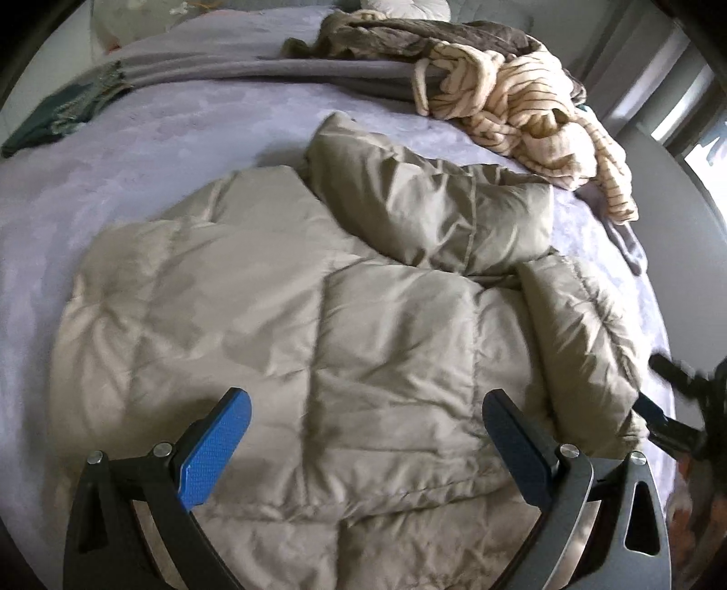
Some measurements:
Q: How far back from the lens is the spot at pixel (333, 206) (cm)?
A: 19.0 cm
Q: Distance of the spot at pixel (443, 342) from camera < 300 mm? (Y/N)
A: Y
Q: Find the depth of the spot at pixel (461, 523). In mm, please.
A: 119 mm
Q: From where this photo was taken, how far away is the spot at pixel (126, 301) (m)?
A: 0.113 m
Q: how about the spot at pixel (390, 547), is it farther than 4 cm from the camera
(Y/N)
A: Y
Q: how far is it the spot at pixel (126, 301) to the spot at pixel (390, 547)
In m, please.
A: 0.192 m
